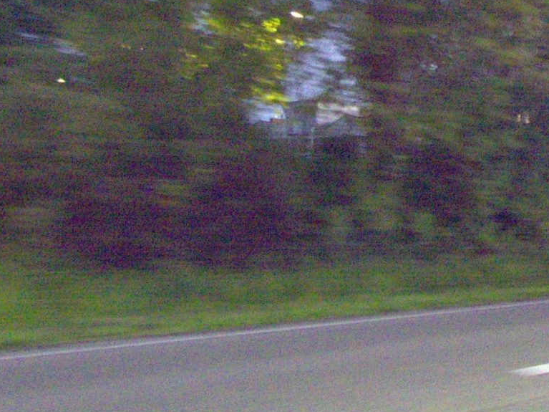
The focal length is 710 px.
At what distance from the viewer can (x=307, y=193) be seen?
14.7m

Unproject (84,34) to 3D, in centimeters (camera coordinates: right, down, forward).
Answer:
(-296, -266, 1239)

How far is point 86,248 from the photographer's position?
12.4m

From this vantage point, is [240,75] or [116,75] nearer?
[116,75]

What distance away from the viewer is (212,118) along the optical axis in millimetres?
13622

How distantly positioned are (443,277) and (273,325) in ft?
18.3

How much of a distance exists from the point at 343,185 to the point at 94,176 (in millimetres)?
5212

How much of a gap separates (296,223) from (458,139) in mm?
4037

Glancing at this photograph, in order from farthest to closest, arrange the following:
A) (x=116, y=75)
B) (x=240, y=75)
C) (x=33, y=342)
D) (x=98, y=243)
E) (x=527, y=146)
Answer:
(x=527, y=146) → (x=240, y=75) → (x=116, y=75) → (x=98, y=243) → (x=33, y=342)

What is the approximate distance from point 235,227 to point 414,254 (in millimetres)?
4143

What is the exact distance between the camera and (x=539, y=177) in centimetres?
1786

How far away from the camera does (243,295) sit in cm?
1173

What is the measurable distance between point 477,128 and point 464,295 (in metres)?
6.71

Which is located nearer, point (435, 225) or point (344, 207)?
point (344, 207)

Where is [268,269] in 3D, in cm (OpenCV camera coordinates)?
(-8, 111, 1315)

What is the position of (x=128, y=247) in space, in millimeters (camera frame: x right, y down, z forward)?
(-2344, 670, 12607)

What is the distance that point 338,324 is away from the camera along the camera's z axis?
932 cm

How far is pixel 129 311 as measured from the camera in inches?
429

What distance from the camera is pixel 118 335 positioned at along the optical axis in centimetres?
875

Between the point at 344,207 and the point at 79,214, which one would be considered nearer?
the point at 79,214

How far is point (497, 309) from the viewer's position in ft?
34.4

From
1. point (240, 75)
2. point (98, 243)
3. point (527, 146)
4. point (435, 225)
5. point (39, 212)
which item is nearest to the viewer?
point (39, 212)

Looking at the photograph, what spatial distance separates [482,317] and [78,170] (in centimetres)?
731
